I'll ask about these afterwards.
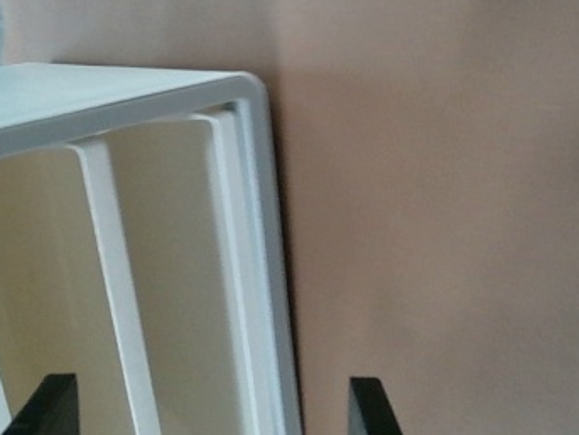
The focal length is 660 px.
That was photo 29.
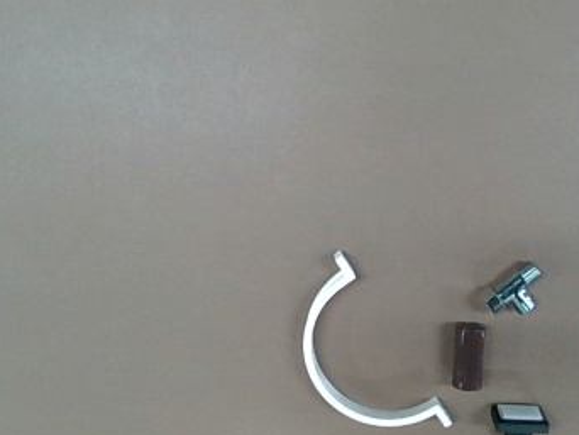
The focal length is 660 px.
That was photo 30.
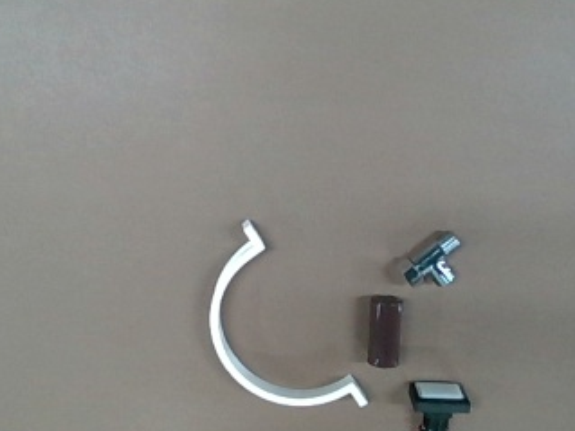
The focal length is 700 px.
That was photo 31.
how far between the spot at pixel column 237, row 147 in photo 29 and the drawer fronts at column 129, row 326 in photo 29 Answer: roughly 10.1 cm
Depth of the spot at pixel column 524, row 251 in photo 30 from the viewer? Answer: roughly 61.2 cm
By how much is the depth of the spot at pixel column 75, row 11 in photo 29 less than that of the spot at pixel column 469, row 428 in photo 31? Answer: 17.2 cm
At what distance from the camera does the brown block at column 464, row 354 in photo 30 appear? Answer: roughly 60.3 cm
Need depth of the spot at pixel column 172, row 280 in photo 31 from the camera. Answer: roughly 64.5 cm
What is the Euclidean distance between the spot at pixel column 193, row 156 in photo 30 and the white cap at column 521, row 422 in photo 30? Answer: roughly 40.3 cm
